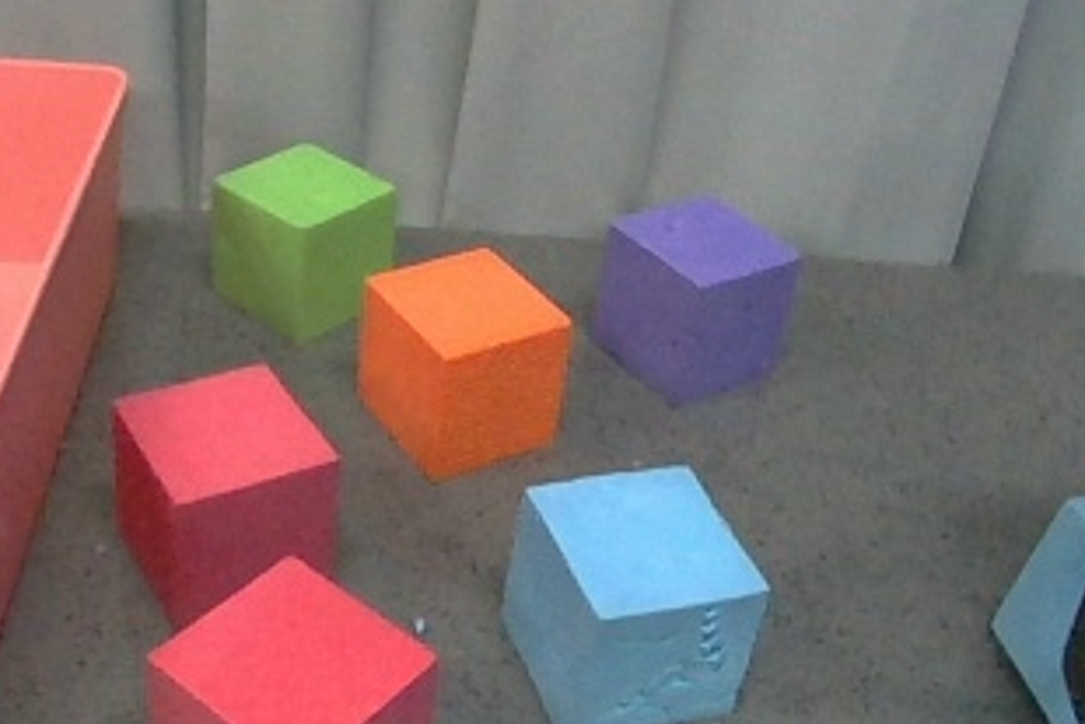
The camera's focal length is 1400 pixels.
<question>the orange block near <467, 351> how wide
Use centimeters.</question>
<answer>8.3 centimeters</answer>
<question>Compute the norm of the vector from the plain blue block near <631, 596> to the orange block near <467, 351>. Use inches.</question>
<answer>5.3 inches</answer>
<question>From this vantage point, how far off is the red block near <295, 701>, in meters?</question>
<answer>0.380 meters</answer>
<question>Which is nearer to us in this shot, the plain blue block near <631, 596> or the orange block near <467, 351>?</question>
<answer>the plain blue block</answer>
